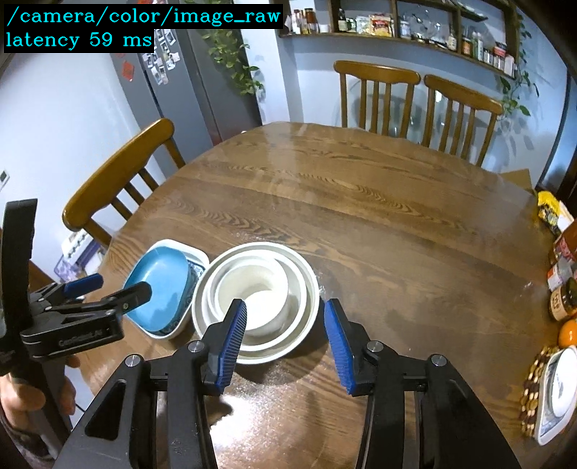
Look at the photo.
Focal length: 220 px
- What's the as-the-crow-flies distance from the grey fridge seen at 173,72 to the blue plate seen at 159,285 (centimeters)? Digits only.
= 111.4
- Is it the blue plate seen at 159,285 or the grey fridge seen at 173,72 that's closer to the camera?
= blue plate
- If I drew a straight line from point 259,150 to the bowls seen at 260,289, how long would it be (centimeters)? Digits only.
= 36.7
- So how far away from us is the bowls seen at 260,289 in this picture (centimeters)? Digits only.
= 25.1
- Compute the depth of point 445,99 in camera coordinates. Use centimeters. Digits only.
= 68.2
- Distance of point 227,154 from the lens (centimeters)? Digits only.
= 50.8
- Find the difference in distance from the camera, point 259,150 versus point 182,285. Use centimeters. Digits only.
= 21.5
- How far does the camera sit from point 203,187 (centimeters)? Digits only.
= 43.5
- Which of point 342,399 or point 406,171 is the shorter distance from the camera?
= point 342,399
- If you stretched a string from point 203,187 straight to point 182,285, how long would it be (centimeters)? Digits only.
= 24.1
